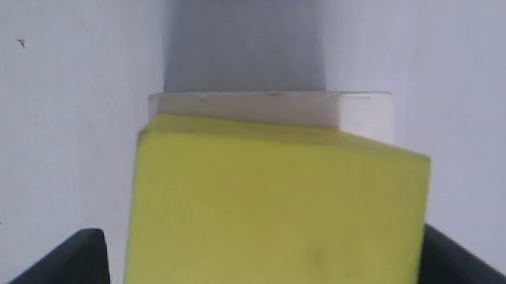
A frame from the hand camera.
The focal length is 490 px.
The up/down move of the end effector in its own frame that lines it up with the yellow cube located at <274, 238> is 2 centimetres up.
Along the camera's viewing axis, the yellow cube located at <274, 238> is 10 centimetres out.
